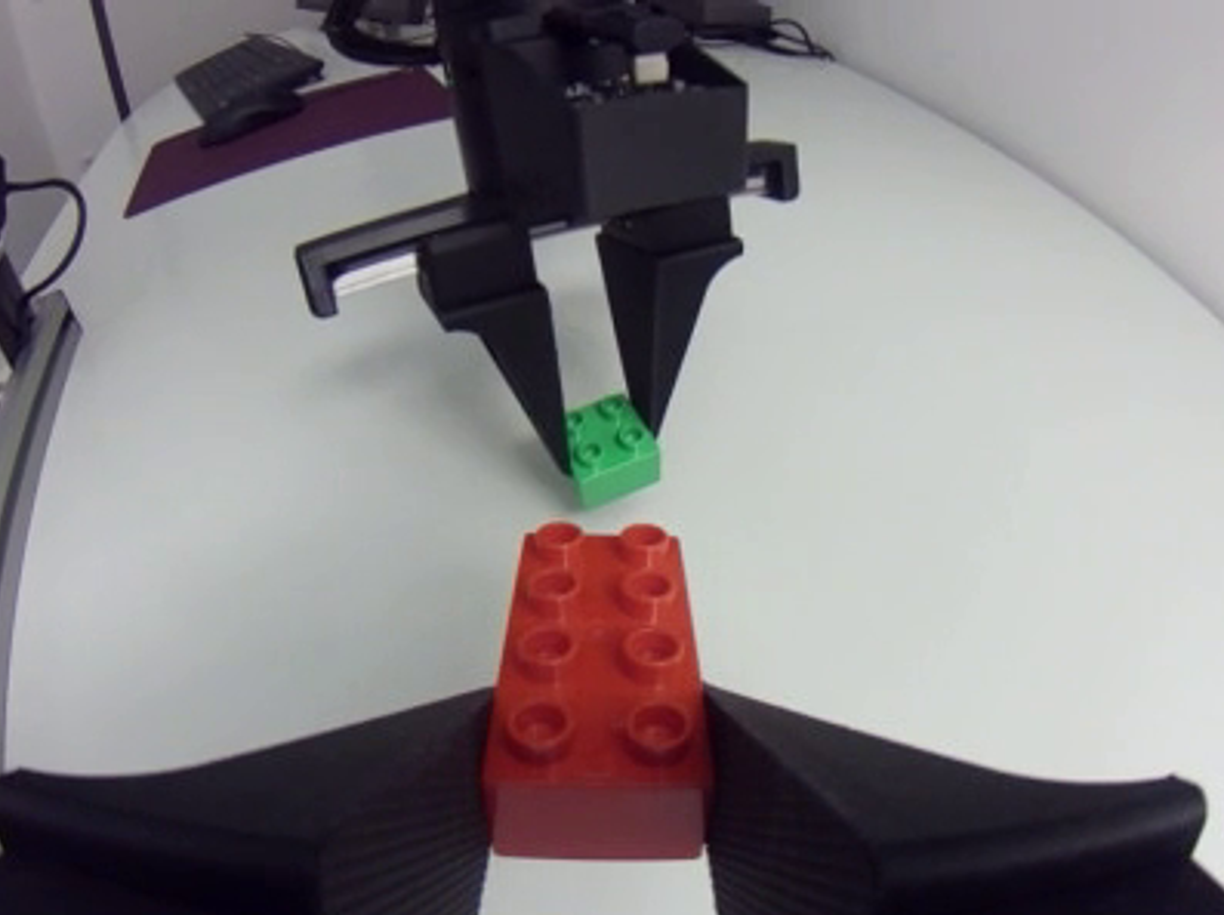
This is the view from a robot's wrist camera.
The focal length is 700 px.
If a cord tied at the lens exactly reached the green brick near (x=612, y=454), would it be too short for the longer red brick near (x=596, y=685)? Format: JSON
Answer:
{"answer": "no"}
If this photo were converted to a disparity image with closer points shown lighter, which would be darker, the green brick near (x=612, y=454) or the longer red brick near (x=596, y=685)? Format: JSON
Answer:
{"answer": "the green brick"}
